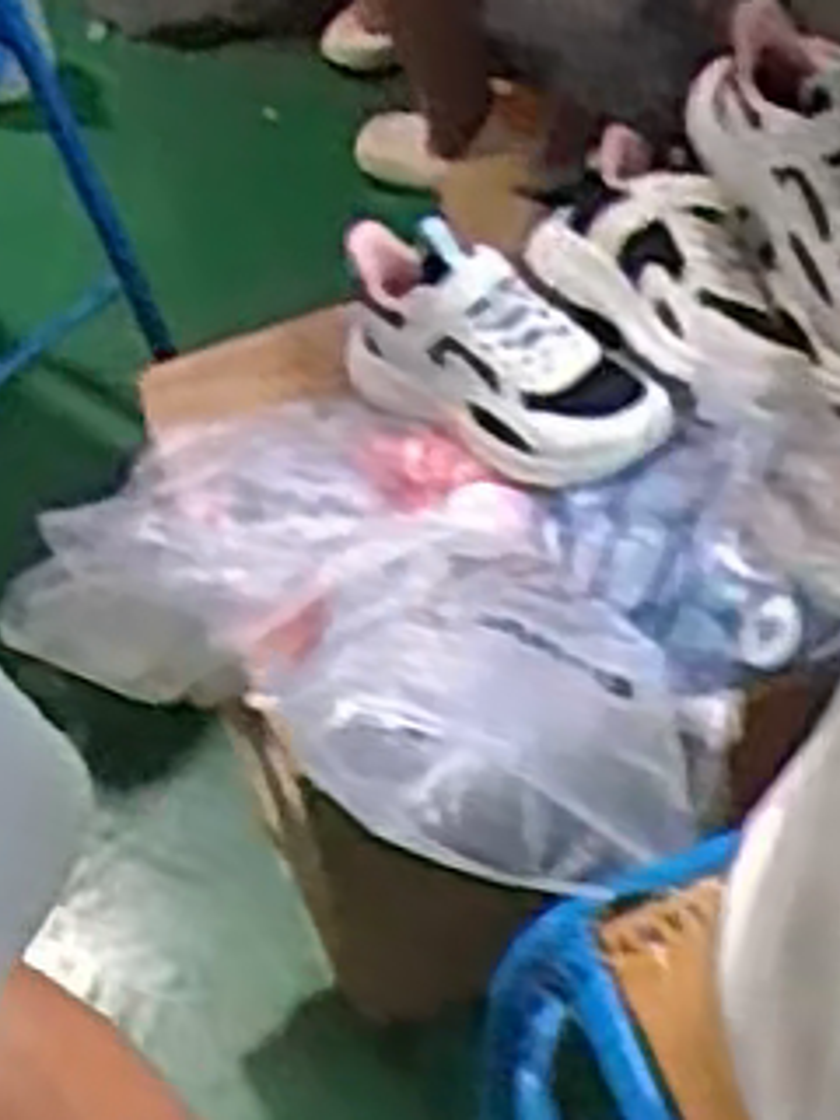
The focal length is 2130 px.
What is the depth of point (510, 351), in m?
1.373
